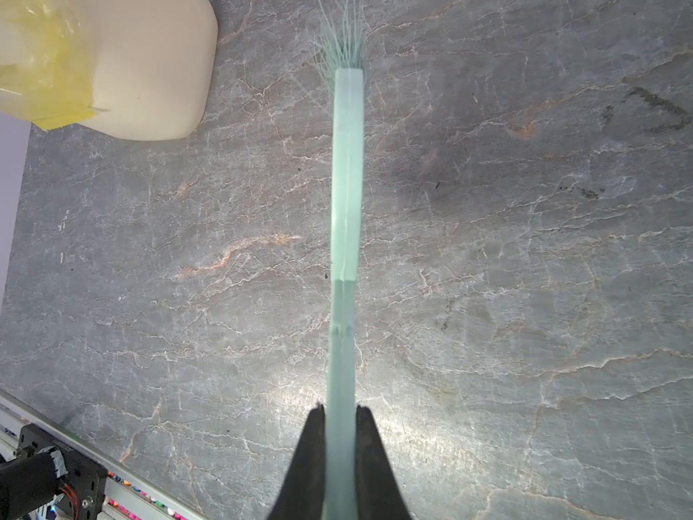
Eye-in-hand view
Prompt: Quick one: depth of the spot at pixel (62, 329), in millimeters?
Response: 464

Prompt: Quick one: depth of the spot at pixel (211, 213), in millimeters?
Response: 366

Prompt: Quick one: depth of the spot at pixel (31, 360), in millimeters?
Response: 491

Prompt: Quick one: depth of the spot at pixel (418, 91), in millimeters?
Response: 285

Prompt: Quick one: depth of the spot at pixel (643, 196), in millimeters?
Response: 223

